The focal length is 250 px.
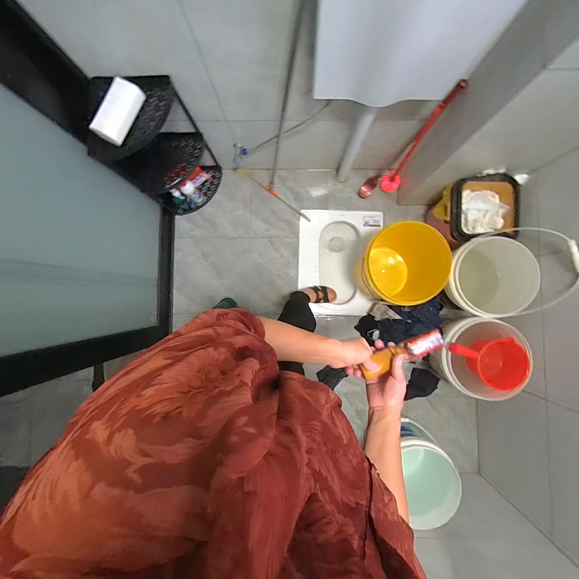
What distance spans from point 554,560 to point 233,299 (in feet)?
4.904

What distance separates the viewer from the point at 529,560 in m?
0.850

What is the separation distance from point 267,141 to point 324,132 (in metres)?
0.257

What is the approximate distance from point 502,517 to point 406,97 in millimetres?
1555

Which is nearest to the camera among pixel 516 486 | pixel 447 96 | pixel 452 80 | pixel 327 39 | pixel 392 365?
pixel 392 365

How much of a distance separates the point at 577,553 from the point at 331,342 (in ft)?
3.775

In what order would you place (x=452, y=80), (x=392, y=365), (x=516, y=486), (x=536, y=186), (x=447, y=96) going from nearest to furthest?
1. (x=392, y=365)
2. (x=452, y=80)
3. (x=447, y=96)
4. (x=536, y=186)
5. (x=516, y=486)

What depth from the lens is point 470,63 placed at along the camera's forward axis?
2.135 feet

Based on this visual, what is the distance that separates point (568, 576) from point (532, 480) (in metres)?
0.238

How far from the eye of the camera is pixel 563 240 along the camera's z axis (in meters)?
0.762

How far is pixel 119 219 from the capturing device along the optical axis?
92.2 cm

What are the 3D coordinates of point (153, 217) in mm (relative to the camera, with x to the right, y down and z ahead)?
(-606, -322, 1093)

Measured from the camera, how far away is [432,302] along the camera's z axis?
3.423 ft

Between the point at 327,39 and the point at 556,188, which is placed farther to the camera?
the point at 556,188

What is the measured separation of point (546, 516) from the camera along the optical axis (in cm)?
86.3

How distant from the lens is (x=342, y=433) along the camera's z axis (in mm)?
236

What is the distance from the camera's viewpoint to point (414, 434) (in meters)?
1.062

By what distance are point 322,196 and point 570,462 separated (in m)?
1.343

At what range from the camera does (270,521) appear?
0.313 feet

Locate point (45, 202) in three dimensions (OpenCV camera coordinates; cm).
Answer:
(-68.3, -24.3, 69.0)

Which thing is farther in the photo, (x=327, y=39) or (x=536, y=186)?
(x=536, y=186)

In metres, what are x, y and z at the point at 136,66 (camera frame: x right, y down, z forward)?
(-0.452, -0.661, 0.730)

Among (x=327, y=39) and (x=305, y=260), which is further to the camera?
(x=305, y=260)
